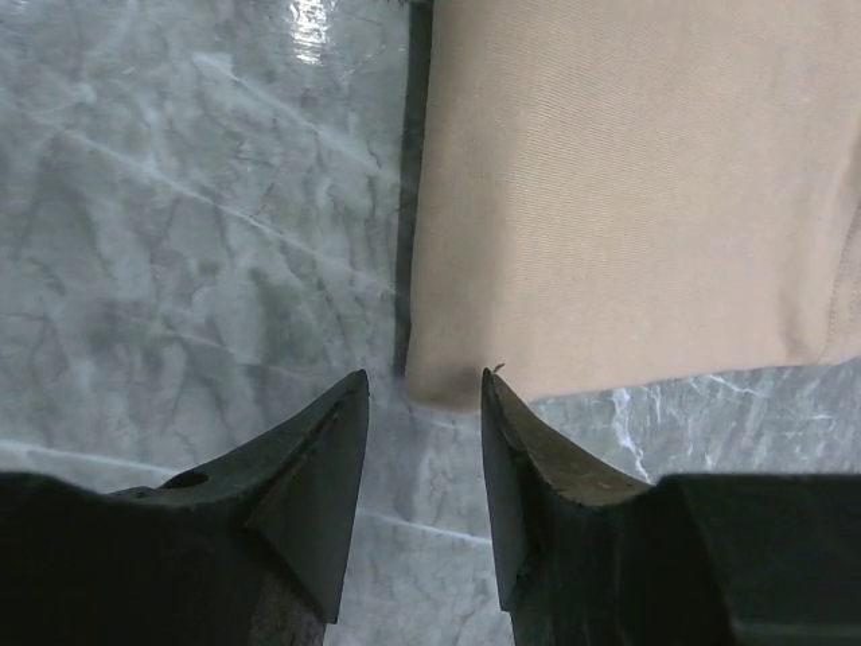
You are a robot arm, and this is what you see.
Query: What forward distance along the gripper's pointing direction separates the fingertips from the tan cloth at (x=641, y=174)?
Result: 5.5 cm
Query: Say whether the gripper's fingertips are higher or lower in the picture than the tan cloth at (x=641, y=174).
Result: lower
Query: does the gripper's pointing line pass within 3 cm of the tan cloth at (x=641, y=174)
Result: no
